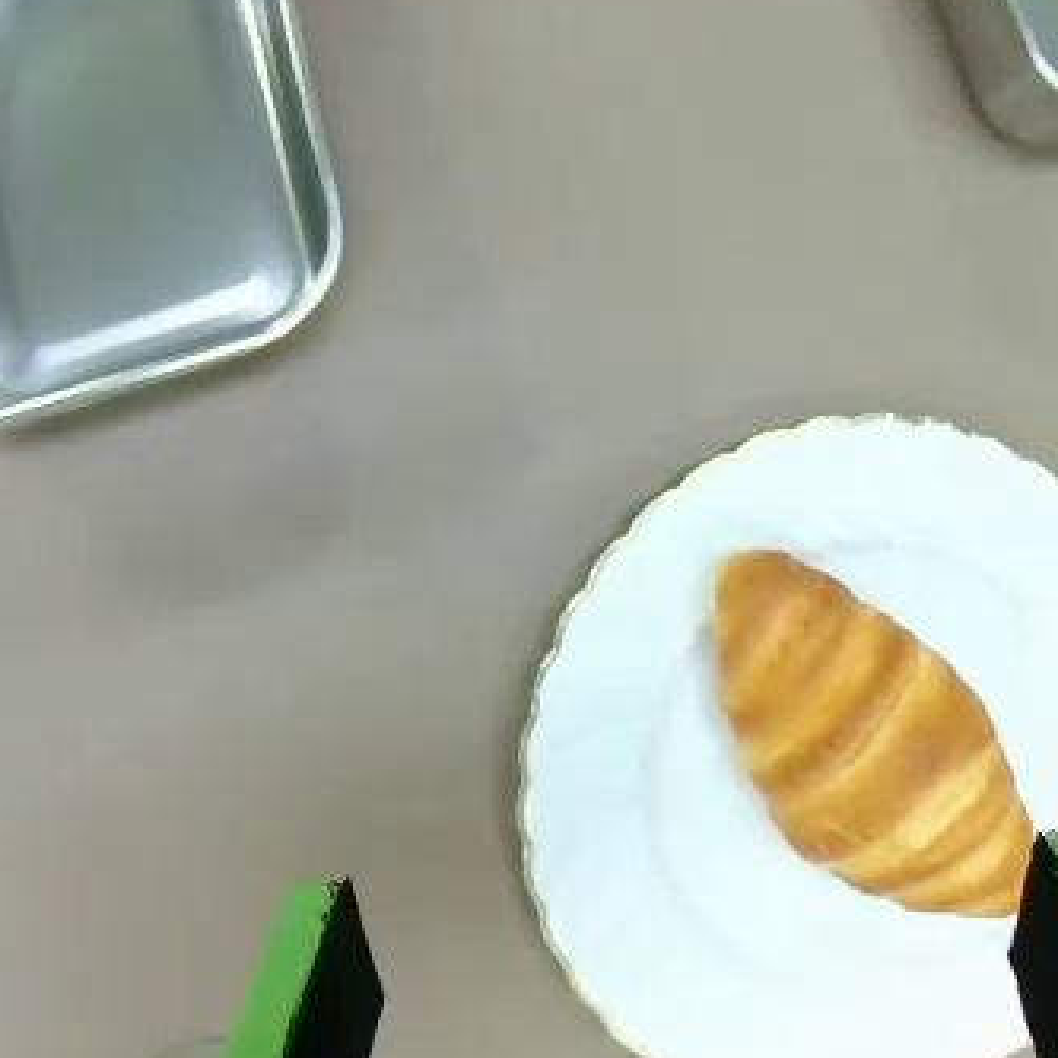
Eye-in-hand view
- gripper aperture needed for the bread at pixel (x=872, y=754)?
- 2.7 in
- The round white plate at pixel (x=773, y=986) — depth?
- 13.6 in
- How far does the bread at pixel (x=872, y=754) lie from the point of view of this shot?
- 12.2 in
